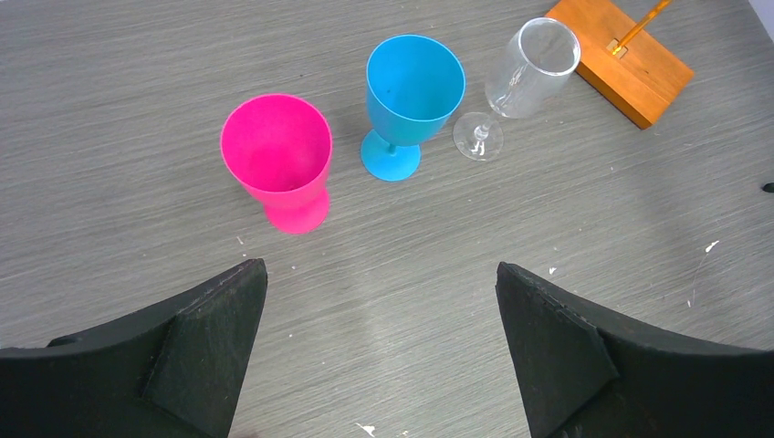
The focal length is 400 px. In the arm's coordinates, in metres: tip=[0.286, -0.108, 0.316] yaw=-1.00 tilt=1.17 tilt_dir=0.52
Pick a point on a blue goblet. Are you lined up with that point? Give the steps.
Blue goblet: pixel (414, 73)
Spot straight below the gripper: (349, 316)
Error right in the image ≈ 0.053 m
Error up in the image ≈ 0.221 m
Image right, in the arm's axes = (cos(yaw), sin(yaw)) = (cos(-1.00), sin(-1.00)) = (0.540, -0.841)
Image up, in the arm's axes = (-sin(yaw), cos(yaw)) = (0.841, 0.540)
Move = error right × image right + error up × image up = 0.053 × (0.540, -0.841) + 0.221 × (0.841, 0.540) = (0.214, 0.075) m
New position = tip + move = (0.286, -0.108) + (0.214, 0.075) = (0.500, -0.033) m
Length of the move = √(0.214² + 0.075²) = 0.227 m
Lined up (within 0.02 m)? 0.227 ≥ 0.02, so no
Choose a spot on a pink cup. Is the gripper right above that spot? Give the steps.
Pink cup: pixel (275, 136)
Spot straight below the gripper: (349, 316)
Error right in the image ≈ -0.075 m
Error up in the image ≈ 0.153 m
Image right, in the arm's axes = (cos(yaw), sin(yaw)) = (cos(-1.00), sin(-1.00)) = (0.540, -0.841)
Image up, in the arm's axes = (-sin(yaw), cos(yaw)) = (0.841, 0.540)
Move = error right × image right + error up × image up = -0.075 × (0.540, -0.841) + 0.153 × (0.841, 0.540) = (0.088, 0.146) m
New position = tip + move = (0.286, -0.108) + (0.088, 0.146) = (0.374, 0.038) m
Length of the move = √(0.088² + 0.146²) = 0.170 m
Lined up (within 0.02 m)? 0.170 ≥ 0.02, so no
